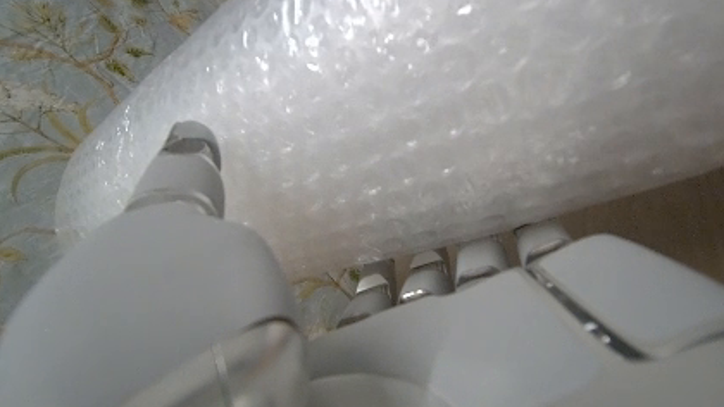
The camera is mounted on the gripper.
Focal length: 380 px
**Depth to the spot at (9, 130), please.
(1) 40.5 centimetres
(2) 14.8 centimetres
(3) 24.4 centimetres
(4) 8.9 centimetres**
1

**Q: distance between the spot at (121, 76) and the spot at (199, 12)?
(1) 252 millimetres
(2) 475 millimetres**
1

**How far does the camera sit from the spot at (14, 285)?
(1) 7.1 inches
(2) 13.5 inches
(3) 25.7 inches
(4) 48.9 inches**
2

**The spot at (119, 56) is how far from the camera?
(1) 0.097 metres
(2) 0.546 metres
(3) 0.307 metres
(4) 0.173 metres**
2

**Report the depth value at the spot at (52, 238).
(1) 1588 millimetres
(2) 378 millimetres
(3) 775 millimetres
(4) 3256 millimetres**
2

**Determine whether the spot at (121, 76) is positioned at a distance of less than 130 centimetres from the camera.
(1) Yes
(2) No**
1

